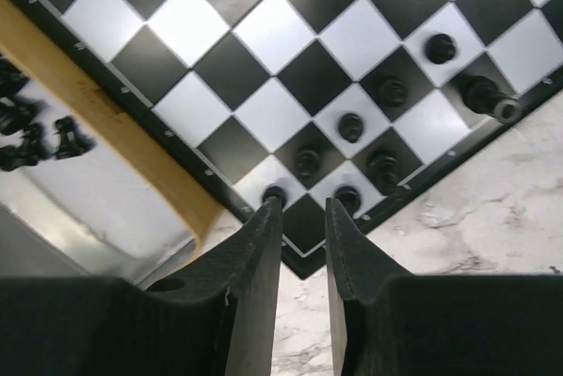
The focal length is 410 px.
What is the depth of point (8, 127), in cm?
23.2
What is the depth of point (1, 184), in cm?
26.0
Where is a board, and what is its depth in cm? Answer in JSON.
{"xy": [243, 27], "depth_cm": 21.3}
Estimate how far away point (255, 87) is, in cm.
22.3
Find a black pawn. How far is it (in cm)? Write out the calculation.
Position in the image: (440, 46)
Edge pixels: (426, 57), (453, 41)
Span in the image = √((453 − 426)² + (57 − 41)²) = 31 px
Real span ≈ 1.5 cm
Distance = focal length × real span ÷ span in the image = 410 × 1.5 ÷ 31 = 19.8 cm
